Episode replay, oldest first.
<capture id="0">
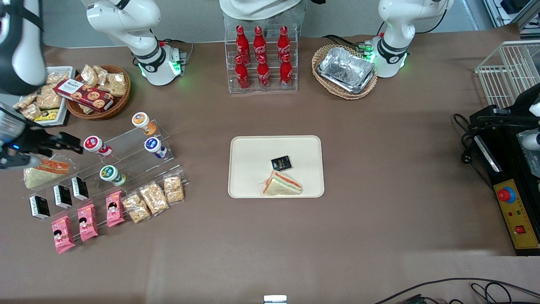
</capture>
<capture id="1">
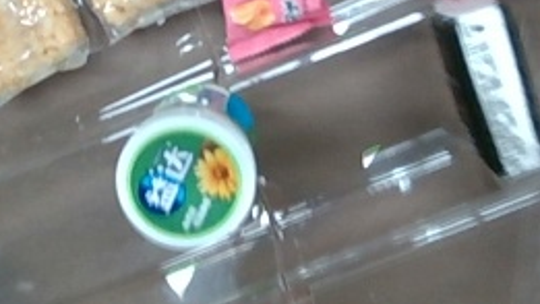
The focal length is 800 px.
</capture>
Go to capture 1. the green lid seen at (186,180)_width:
6 centimetres
